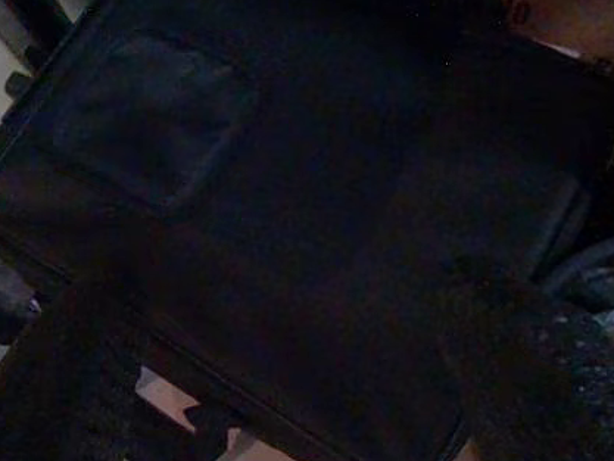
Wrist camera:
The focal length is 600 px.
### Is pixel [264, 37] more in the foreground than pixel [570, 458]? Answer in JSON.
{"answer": false}

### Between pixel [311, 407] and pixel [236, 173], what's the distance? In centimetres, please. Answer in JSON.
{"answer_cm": 18.8}

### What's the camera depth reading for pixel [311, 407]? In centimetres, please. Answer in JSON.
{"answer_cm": 39.7}

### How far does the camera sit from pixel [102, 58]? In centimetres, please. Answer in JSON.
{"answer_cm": 52.6}

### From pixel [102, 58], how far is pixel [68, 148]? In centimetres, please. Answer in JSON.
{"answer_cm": 8.9}

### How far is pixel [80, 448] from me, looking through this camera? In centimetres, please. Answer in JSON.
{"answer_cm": 6.9}

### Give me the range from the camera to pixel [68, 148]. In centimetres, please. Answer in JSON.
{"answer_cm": 50.3}

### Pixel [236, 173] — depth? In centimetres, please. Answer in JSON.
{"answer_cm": 47.1}

